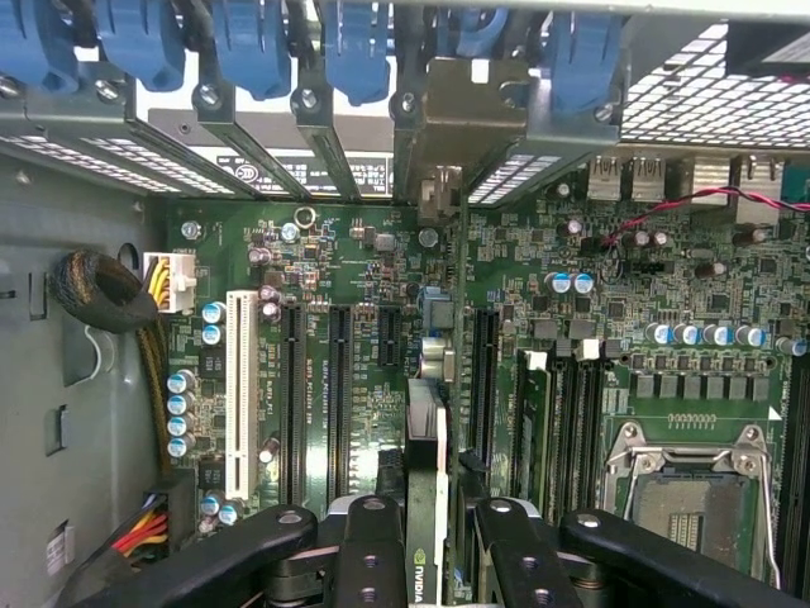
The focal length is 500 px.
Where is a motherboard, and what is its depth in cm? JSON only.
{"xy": [625, 360], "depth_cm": 21.8}
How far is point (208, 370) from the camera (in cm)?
21.0
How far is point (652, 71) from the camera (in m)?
0.111
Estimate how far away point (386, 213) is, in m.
0.212
